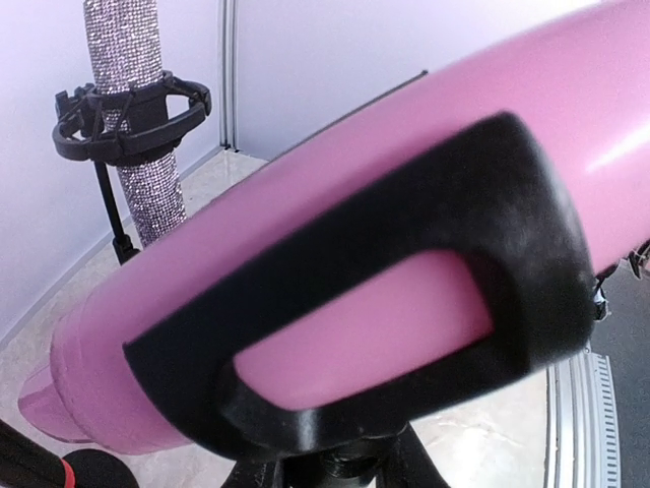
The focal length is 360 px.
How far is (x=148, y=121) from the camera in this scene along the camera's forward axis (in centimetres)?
16.9

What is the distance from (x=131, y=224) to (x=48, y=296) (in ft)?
0.65

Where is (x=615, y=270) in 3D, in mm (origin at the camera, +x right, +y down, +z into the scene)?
(629, 57, 601)

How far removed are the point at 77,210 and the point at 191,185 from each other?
24.2cm

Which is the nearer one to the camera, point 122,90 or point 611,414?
point 122,90

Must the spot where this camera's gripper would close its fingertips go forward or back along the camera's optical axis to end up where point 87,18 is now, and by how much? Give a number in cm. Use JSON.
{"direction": "forward", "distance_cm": 3.4}

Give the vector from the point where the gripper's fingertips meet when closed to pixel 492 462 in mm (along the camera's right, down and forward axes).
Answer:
(187, 196, 232)

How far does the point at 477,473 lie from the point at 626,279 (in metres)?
0.58

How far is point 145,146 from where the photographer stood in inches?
6.01

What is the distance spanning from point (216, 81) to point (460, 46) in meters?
0.52

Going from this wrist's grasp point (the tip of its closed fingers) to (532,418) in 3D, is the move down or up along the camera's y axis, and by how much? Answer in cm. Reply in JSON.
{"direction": "down", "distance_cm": 16.9}

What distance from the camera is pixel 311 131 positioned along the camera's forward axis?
780 mm

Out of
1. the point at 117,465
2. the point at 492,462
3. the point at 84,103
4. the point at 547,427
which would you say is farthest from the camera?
the point at 547,427

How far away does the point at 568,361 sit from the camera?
43.3cm

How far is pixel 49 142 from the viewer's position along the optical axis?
380 mm

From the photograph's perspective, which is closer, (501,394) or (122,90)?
(122,90)

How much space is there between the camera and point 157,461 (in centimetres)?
29.5

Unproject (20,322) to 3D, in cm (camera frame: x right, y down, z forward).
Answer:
(-45.0, 11.5, 38.5)

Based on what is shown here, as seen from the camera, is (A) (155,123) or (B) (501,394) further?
(B) (501,394)

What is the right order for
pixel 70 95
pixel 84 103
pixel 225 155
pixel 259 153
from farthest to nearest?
1. pixel 259 153
2. pixel 225 155
3. pixel 70 95
4. pixel 84 103

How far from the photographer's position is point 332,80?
0.69 m

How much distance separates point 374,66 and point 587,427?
2.317 ft

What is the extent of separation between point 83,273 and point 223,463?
35.7 cm

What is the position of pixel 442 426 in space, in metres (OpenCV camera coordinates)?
(0.133, 0.208, 0.360)

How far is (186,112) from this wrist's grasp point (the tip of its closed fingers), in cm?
16.0

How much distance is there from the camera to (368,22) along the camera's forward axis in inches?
22.97

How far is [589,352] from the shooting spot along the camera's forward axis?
17.52 inches
